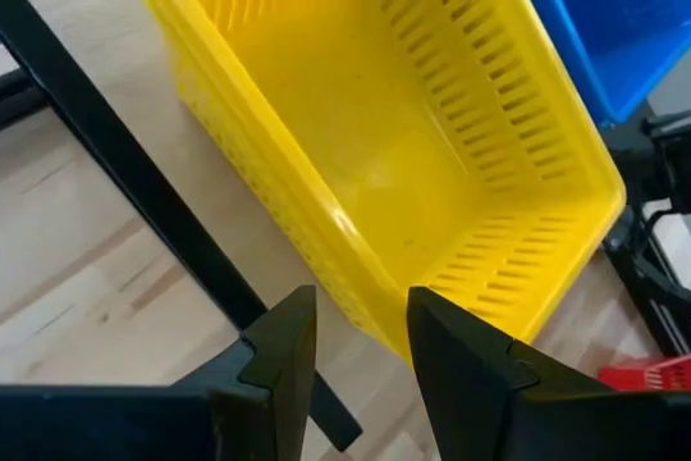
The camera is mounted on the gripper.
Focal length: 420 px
Question: For alignment with the yellow basket seen at [389, 110], is a left correction of the hand required?
Answer: No

Question: how far sideways is the blue basket seen at [623, 39] from the tool tip
Answer: Right by 7 inches

Question: In the tool frame, what's the up-or-down component of the offset to the blue basket seen at [623, 39] from the tool axis?
Answer: Up by 3 inches

Question: Teleop check — nudging the hand 2.9 inches forward, would it still be short of the blue basket seen at [623, 39]?
Answer: Yes

Question: Moving forward 2.9 inches along where it's aimed, does the hand stay short of the yellow basket seen at [389, 110]?
Answer: Yes

